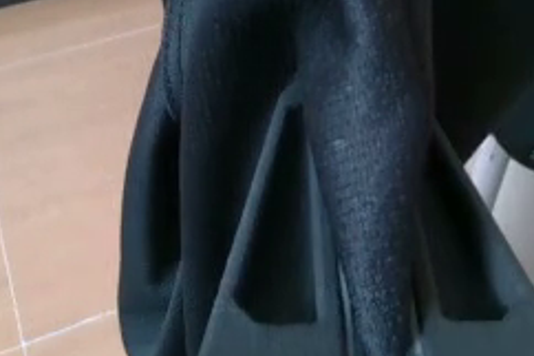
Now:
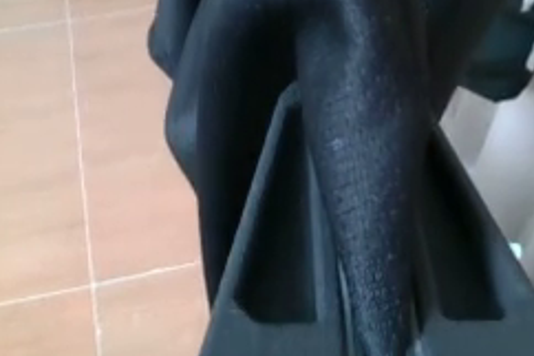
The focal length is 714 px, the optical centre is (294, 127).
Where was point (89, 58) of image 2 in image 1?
out of view
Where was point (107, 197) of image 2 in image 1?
[28, 252]
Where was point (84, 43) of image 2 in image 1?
out of view
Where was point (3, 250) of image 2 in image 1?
out of view
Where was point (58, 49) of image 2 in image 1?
out of view
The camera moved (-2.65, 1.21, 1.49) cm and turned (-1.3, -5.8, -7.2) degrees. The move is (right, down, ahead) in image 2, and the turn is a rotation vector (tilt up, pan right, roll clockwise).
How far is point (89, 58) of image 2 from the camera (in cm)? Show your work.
Match in image 1: out of view, so can't triangulate
Depth ≈ 173.7 cm
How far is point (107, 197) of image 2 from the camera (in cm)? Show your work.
Match in image 1: (28, 252)
Lens distortion: small
With the camera's turn undone = (28, 252) rotated by (1.3, 5.8, 7.2) degrees = (96, 203)
Disparity in x = 96 − 107 = -11 px
Pixels from centre = 96 − 294 = -198 px
Depth = (focal length × move right − pixels from centre × move ahead) / disparity = (714 × (-2.65) − (-198) × 1.49) / (-11) = (-1892.1 − (-295.02)) / (-11) = -1597.08 / (-11) = 145.2 cm
